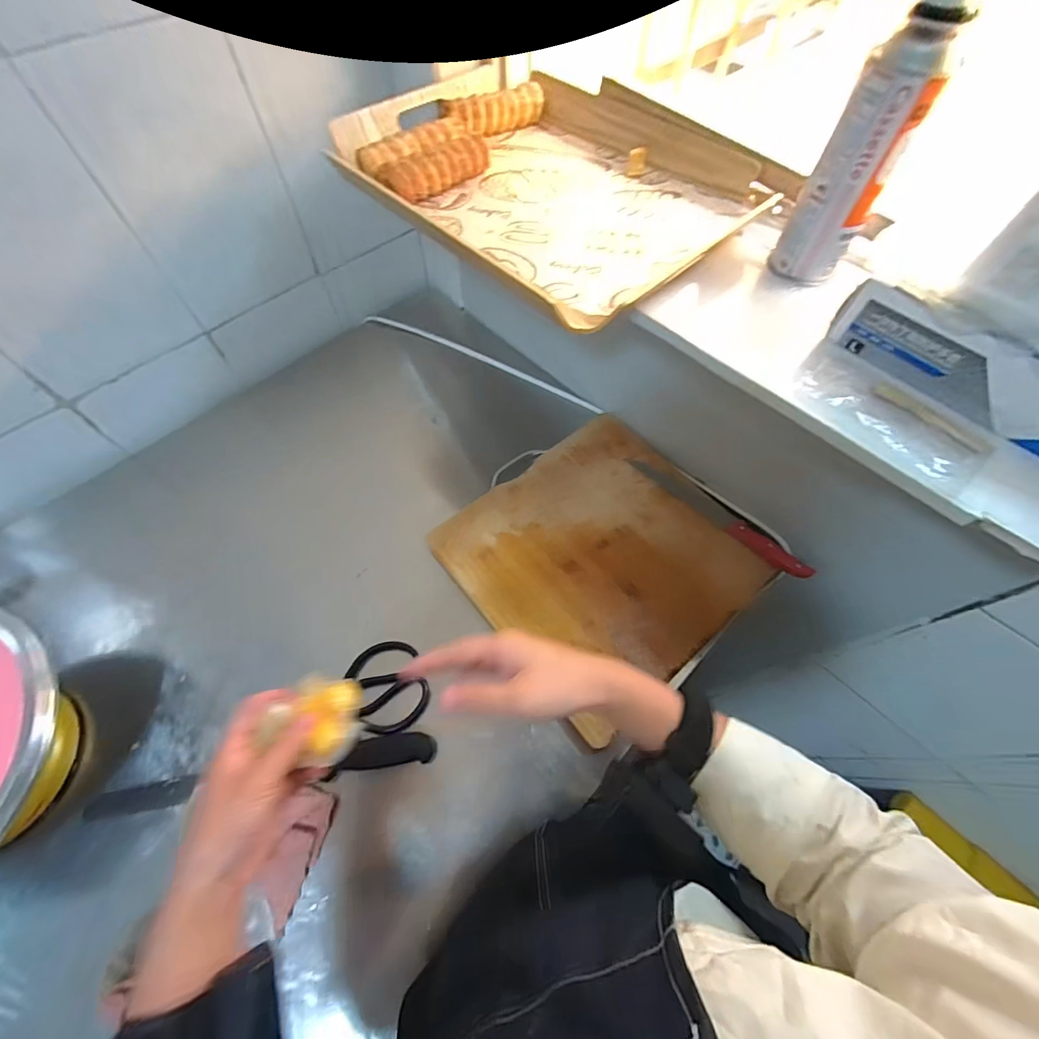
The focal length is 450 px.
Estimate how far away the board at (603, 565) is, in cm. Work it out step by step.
Edge pixels: (487, 491), (688, 674)
Actual size across the view ≈ 36.9 cm
Apparent size = sqrt((688 - 487)^2 + (674 - 491)^2) = 272 px
Depth = focal length * actual size / apparent size = 450 * 36.9 / 272 = 61.0 cm
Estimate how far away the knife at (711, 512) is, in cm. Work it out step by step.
Edge pixels: (642, 460), (804, 579)
Actual size across the view ≈ 28.2 cm
Apparent size = sqrt((804 - 642)^2 + (579 - 460)^2) = 201 px
Depth = focal length * actual size / apparent size = 450 * 28.2 / 201 = 63.1 cm
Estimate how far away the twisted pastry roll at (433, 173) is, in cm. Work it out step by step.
Edge pixels: (382, 184), (488, 145)
Actual size across the view ≈ 12.7 cm
Apparent size = sqrt((488 - 382)^2 + (184 - 145)^2) = 113 px
Depth = focal length * actual size / apparent size = 450 * 12.7 / 113 = 50.6 cm
